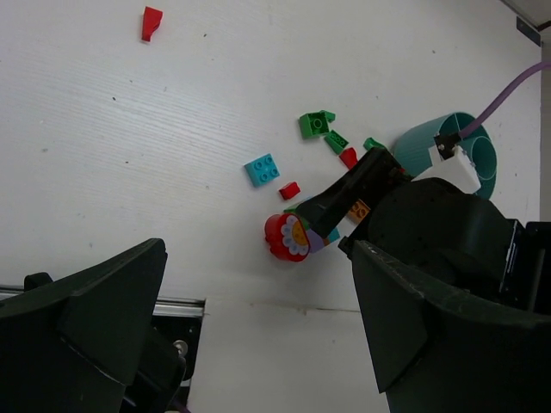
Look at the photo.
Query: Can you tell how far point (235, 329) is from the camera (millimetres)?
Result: 409 mm.
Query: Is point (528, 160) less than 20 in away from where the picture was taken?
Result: No.
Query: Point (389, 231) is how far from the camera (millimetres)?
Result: 222 mm.
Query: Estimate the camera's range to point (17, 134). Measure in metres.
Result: 0.326 m.
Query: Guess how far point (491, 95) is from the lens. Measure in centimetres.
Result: 70.5 cm.
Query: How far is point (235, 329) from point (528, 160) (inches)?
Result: 29.9 in.
